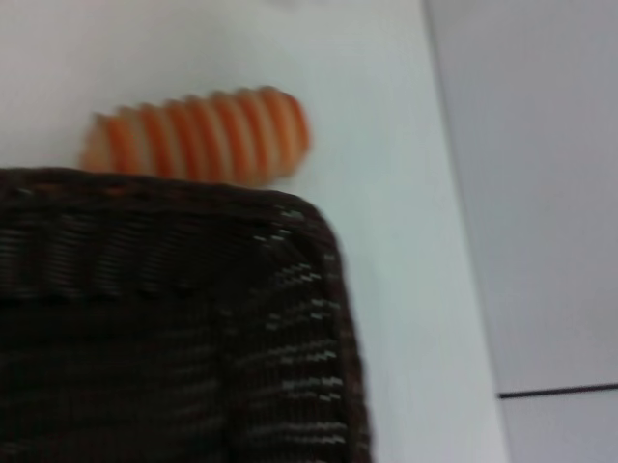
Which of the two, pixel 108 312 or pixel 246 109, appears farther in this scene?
pixel 246 109

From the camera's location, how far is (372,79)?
48.9cm

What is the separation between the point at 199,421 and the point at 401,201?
0.233 meters

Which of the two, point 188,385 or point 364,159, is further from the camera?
point 364,159

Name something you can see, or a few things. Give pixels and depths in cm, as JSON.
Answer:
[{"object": "basket", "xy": [165, 319], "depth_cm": 33.3}, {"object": "bread", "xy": [198, 135], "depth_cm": 34.7}]

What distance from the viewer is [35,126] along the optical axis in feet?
1.088

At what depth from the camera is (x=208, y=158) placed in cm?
34.9

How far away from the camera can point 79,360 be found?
0.996 ft

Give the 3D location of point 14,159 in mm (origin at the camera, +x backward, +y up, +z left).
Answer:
(-321, 40, 164)

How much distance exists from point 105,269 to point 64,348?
46 millimetres

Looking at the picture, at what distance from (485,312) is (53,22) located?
0.371 meters

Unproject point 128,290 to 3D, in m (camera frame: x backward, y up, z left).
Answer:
(-0.324, -0.032, 0.103)

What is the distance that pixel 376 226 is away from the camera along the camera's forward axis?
447 millimetres

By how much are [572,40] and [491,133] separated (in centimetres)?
9.0

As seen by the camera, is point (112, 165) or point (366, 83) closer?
point (112, 165)

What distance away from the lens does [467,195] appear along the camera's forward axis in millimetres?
492

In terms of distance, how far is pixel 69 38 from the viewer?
0.357 metres

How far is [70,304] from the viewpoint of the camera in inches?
12.18
